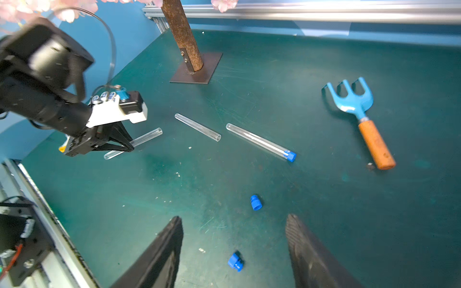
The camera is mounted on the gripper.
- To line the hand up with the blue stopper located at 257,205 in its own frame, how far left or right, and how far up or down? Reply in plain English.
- It's 4.2 centimetres to the right and 13.3 centimetres down.
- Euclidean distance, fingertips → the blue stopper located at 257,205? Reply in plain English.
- It measures 19.1 centimetres.
